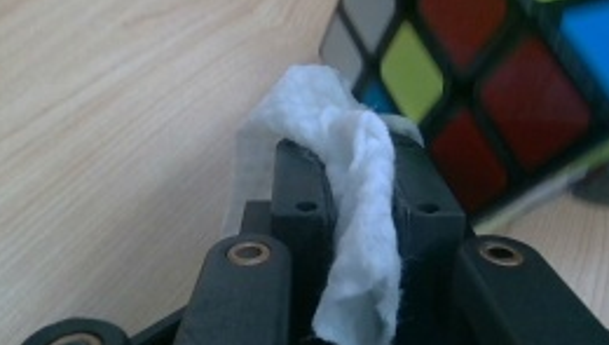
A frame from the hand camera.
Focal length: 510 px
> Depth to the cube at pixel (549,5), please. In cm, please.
roughly 7.0 cm
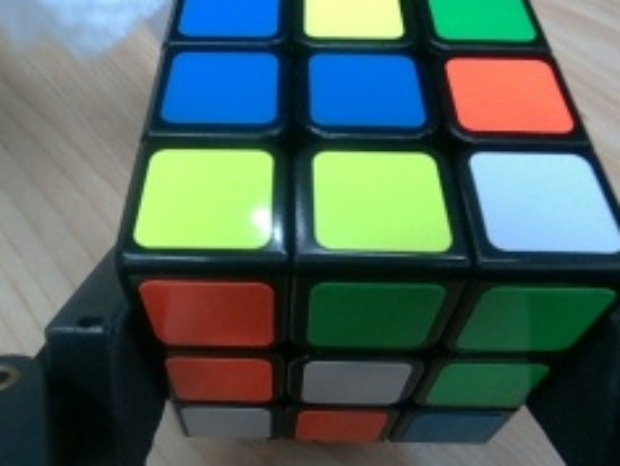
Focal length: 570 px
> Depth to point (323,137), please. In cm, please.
roughly 6.2 cm
